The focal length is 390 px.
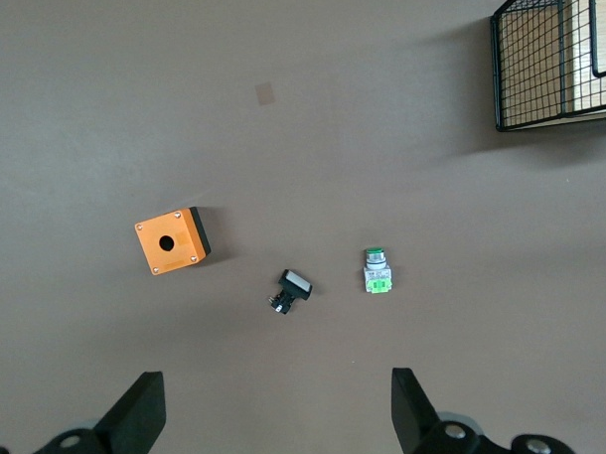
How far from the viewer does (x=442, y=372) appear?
610 millimetres

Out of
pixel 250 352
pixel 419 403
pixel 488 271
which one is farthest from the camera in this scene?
pixel 250 352

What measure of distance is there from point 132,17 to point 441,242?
1.826 feet

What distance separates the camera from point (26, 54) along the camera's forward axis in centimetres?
56.6

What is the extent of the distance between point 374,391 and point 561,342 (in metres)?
0.304

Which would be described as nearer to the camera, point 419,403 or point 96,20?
point 419,403

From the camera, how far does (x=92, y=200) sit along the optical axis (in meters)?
0.595

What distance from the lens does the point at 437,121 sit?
55.2cm

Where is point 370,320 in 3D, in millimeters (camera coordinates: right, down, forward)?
(106, 147, 602)

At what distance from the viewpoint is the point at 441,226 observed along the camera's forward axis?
1.884 ft

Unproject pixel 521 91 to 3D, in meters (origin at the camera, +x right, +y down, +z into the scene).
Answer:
(0.299, -0.185, 0.524)

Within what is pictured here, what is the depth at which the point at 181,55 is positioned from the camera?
55.6 cm

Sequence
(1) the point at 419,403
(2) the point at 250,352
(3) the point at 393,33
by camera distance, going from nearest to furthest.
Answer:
(1) the point at 419,403 → (3) the point at 393,33 → (2) the point at 250,352

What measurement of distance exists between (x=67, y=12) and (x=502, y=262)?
73.6 centimetres

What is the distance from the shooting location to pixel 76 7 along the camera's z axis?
1.813ft

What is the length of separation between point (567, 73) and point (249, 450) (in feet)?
2.302

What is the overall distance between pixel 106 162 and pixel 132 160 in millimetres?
41

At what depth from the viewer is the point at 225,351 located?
2.042ft

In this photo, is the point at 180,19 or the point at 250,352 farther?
the point at 250,352

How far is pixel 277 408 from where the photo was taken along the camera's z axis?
634mm

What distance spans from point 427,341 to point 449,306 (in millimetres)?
66

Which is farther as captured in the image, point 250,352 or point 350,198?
point 250,352

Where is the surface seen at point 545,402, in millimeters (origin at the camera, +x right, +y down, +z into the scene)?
(392, 284, 609)
